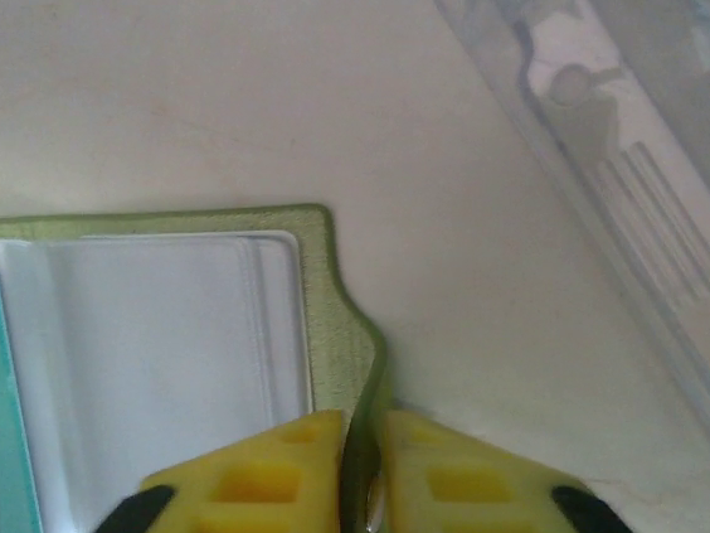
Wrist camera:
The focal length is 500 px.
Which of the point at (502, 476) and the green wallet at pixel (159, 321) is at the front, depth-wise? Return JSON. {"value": "point at (502, 476)"}
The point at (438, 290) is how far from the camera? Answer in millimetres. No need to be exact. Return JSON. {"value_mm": 106}
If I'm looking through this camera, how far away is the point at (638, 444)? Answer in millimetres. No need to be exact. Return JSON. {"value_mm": 100}
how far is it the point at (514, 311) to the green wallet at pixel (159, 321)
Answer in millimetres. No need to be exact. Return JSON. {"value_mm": 88}
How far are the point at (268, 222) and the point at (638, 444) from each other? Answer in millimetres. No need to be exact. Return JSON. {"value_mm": 92}
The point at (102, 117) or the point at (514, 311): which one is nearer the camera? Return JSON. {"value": "point at (514, 311)"}
